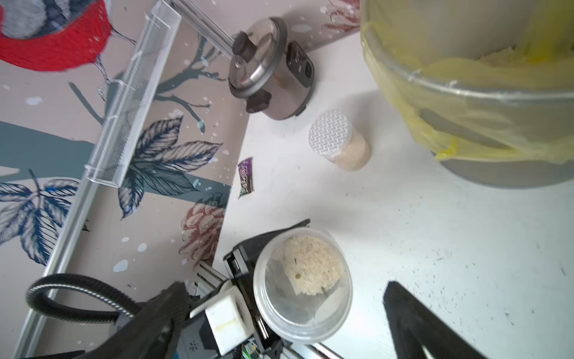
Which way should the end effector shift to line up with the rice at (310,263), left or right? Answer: right
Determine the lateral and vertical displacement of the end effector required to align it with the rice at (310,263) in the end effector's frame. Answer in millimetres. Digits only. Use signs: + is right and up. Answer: [24, -75]
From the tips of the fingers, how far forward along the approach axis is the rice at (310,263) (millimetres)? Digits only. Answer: 83
